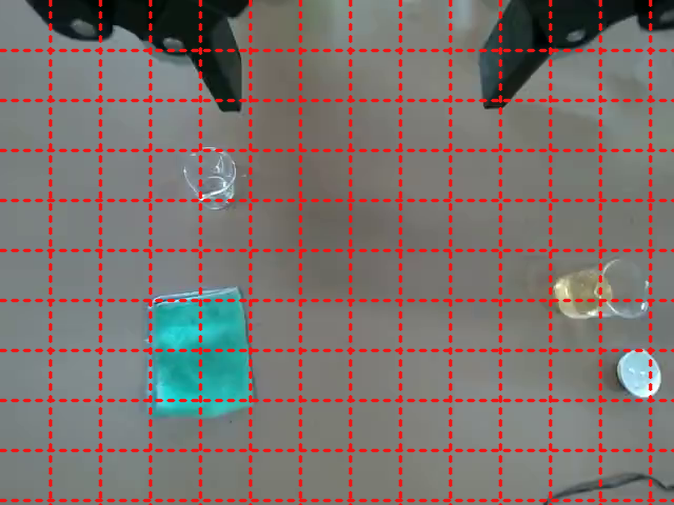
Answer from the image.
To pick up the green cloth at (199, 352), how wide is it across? 118 millimeters.
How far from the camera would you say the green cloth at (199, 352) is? 487 millimeters.
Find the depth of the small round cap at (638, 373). 606 millimeters.
